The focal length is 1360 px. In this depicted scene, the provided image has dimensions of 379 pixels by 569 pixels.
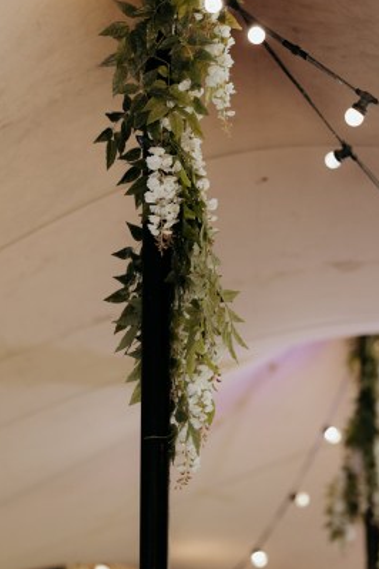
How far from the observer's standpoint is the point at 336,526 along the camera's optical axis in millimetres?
10243

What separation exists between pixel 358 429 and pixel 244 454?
2.85 feet

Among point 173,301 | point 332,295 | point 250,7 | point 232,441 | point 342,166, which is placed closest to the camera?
point 173,301

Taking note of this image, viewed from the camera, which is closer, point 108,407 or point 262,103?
point 262,103

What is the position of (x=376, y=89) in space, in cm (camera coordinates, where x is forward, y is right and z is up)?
(561, 77, 81)

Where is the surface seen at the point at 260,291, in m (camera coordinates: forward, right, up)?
(7.47, 0.39, -0.04)

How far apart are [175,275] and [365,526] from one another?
6.34 m

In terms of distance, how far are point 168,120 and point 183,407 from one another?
3.02 feet

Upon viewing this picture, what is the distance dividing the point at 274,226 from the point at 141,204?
8.50ft

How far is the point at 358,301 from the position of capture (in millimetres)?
7855

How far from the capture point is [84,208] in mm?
6218

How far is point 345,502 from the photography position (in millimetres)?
10183

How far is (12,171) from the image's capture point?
5.73 meters

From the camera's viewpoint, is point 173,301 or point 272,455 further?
point 272,455

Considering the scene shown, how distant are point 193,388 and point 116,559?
25.0 ft

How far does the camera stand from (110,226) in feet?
21.0

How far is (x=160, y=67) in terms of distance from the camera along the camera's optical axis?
14.3ft

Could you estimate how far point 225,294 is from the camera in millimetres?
4448

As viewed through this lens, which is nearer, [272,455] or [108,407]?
[108,407]

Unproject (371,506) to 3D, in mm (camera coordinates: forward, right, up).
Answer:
(10000, 1344, -1645)

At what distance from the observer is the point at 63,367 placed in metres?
7.57

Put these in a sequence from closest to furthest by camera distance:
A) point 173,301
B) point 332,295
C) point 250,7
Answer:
point 173,301
point 250,7
point 332,295

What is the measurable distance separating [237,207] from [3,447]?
8.27ft
